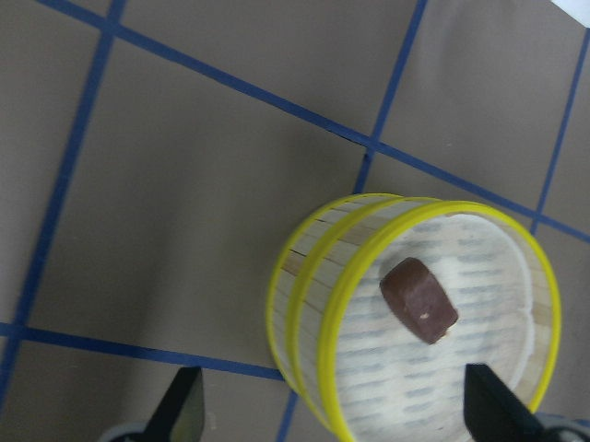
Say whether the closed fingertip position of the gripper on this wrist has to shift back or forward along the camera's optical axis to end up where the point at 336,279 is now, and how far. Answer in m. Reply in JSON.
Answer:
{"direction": "forward", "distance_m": 0.127}

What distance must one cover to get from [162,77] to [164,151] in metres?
0.058

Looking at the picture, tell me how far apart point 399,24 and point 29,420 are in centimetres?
47.0

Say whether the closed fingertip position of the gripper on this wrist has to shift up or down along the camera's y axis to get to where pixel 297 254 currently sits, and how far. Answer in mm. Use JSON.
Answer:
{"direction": "up", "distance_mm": 30}

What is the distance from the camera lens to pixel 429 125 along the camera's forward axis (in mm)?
437

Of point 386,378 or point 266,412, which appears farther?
point 266,412

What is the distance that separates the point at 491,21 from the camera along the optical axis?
1.486 feet

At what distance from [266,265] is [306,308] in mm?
90

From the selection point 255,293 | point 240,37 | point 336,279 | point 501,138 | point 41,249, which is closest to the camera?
point 336,279

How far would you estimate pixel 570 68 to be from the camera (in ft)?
1.648

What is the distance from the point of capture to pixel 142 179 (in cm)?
34.1

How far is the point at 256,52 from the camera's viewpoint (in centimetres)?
36.4

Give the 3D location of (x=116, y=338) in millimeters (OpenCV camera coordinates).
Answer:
(-148, 96, 346)

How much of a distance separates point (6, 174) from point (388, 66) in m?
0.337

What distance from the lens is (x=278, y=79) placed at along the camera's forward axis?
1.227ft

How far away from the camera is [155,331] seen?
357mm

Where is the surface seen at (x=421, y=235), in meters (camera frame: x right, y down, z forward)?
(0.097, 0.012, 0.339)

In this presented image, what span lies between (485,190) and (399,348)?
0.744 feet

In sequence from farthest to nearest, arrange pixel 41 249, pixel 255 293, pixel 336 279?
pixel 255 293 > pixel 41 249 > pixel 336 279

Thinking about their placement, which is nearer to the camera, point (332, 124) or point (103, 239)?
point (103, 239)

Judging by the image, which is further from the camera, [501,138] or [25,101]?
[501,138]

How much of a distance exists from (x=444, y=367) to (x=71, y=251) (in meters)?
0.318

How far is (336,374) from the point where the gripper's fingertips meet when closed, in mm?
167

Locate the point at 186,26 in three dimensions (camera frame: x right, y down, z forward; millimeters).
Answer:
(-90, -156, 341)

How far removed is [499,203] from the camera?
0.482 meters

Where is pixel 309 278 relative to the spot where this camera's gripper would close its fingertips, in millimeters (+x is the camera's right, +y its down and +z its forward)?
(-4, -15, 157)

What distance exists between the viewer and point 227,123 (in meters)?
0.361
